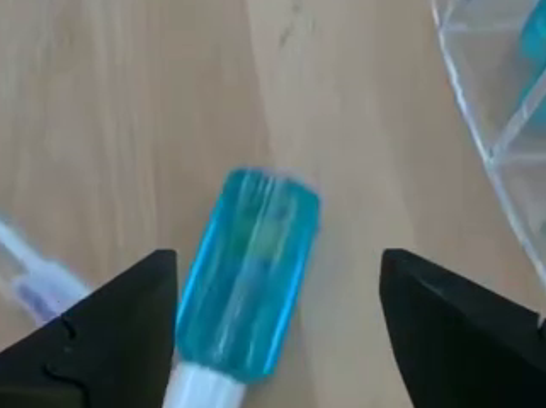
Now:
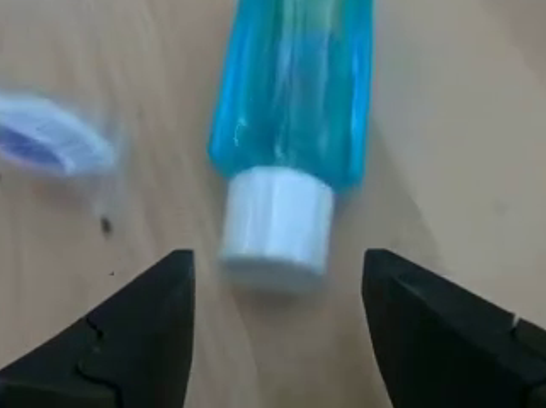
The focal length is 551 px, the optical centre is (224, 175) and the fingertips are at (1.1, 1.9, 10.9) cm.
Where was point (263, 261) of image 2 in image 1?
out of view
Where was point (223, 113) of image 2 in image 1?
[186, 295]
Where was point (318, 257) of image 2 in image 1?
out of view
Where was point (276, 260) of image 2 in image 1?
out of view
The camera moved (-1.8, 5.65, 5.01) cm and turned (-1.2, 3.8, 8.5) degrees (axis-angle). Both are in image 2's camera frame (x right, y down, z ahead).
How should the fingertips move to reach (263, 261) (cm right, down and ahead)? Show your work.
Match in image 1: out of view, so can't triangulate
Depth by eye ≈ 10.8 cm
Right of the camera = (x - centre x) * depth / focal length = (263 - 224) * 10.8 / 551 = 0.8 cm
Down from the camera = (y - centre y) * depth / focal length = (261 - 175) * 10.8 / 551 = 1.7 cm
Offset = (right, down, depth) - fingertips = (0.8, 1.7, 10.8) - (1.1, 1.9, 10.9) = (-0.3, -0.2, -0.1) cm
Would closing now pinch that exact spot? yes
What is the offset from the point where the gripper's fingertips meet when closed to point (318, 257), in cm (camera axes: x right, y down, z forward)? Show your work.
Match in image 1: out of view, so can't triangulate
Depth by eye ≈ 10.9 cm
Right of the camera = (x - centre x) * depth / focal length = (318 - 224) * 10.9 / 551 = 1.9 cm
Down from the camera = (y - centre y) * depth / focal length = (257 - 175) * 10.9 / 551 = 1.6 cm
Offset = (right, down, depth) - fingertips = (1.9, 1.6, 10.9) - (1.1, 1.9, 10.9) = (0.8, -0.3, 0.0) cm
Would closing now pinch that exact spot? yes
